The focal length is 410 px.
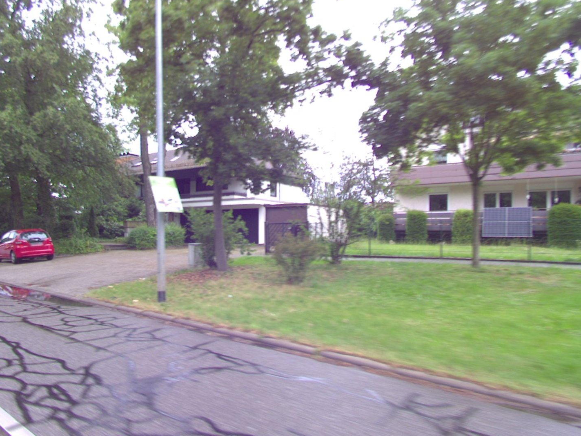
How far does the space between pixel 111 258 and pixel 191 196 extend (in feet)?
53.7

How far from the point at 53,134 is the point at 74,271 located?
910 centimetres

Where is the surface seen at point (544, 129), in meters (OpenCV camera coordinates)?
(6.19, -2.10, 10.62)

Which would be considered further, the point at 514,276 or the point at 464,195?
the point at 464,195

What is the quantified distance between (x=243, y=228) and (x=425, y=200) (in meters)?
17.8

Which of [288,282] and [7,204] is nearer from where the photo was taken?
[288,282]

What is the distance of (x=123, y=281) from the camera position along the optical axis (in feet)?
39.4

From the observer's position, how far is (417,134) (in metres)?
9.92

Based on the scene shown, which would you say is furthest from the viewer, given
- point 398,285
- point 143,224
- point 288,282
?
point 143,224

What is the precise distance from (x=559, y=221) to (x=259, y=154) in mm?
18354

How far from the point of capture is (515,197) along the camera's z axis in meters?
25.6

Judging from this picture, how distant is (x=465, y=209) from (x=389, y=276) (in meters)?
15.7

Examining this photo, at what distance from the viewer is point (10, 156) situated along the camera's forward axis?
15220 mm

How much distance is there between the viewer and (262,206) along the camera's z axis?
2466cm

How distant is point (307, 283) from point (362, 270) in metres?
2.48

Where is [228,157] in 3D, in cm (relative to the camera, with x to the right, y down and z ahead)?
(-166, -155, 1072)

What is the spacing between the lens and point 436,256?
49.5ft

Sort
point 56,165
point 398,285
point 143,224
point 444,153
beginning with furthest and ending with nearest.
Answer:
1. point 143,224
2. point 56,165
3. point 444,153
4. point 398,285

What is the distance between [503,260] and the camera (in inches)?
524

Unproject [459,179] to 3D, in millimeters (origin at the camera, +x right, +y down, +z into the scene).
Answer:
(9835, -2188, 24913)

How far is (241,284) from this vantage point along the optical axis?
9.99m

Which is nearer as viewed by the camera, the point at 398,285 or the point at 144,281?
the point at 398,285

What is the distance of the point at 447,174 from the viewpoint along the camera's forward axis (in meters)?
25.3
